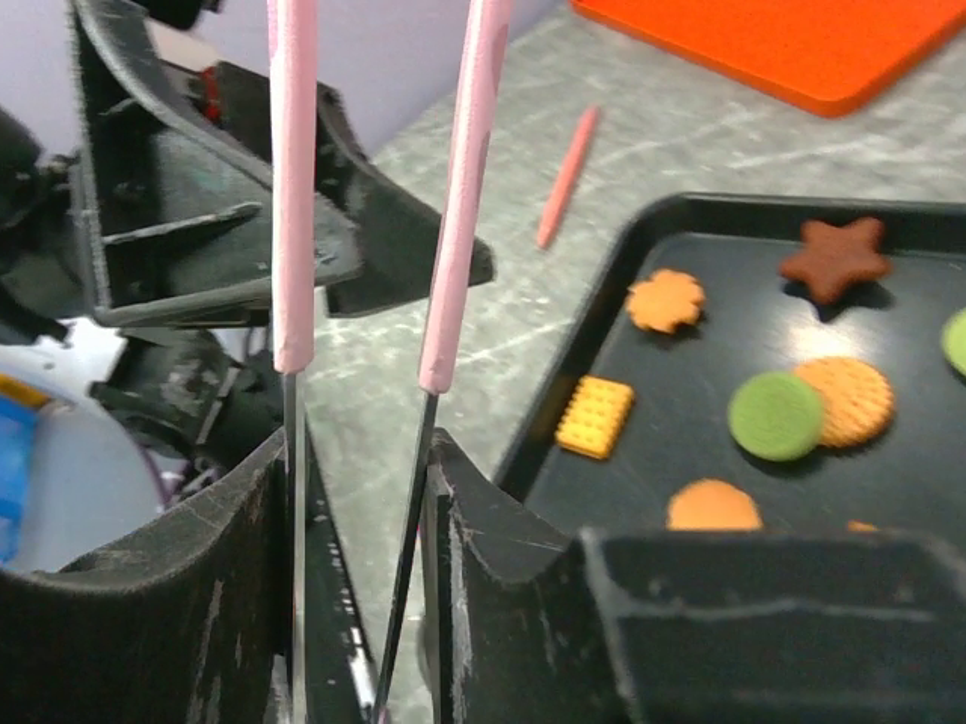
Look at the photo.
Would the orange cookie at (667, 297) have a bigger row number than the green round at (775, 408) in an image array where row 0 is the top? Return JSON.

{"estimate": "no"}

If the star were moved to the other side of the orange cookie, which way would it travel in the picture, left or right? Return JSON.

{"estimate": "left"}

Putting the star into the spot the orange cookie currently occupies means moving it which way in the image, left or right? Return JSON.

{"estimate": "left"}

